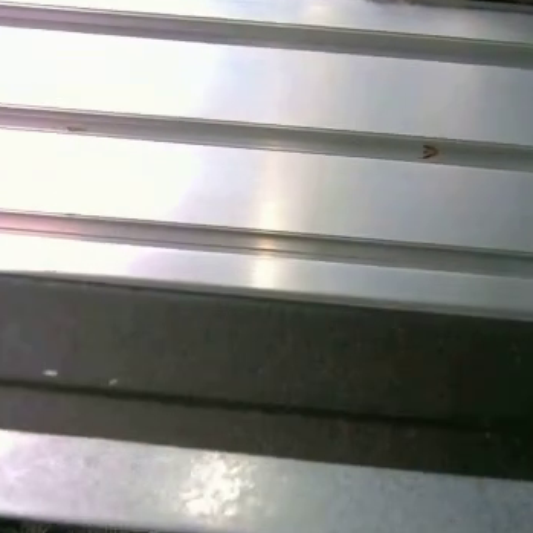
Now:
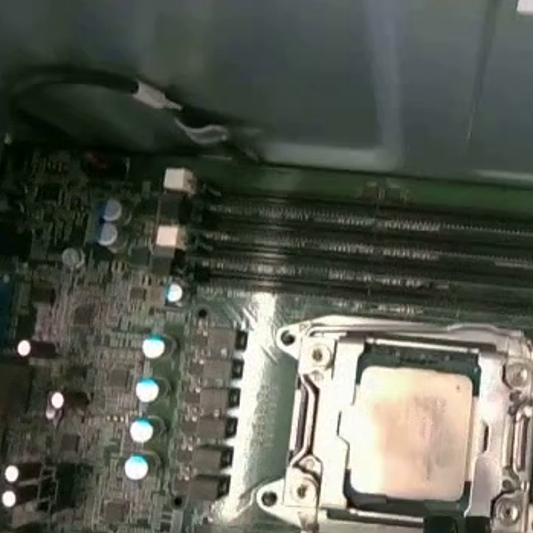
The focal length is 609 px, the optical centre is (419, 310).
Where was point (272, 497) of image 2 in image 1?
out of view
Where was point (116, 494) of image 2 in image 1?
out of view
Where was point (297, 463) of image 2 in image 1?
out of view
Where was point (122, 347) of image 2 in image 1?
out of view
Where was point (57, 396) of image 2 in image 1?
out of view
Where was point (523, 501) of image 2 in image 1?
out of view
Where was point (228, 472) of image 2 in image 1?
out of view
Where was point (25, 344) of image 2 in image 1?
out of view
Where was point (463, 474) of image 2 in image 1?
out of view
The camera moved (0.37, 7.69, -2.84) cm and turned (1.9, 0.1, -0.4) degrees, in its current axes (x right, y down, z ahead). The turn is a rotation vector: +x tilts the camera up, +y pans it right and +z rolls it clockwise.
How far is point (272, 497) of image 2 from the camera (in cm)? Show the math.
In image 1: out of view, so can't triangulate
Depth ≈ 21.0 cm
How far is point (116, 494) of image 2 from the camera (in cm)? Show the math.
In image 1: out of view, so can't triangulate
Depth ≈ 21.0 cm
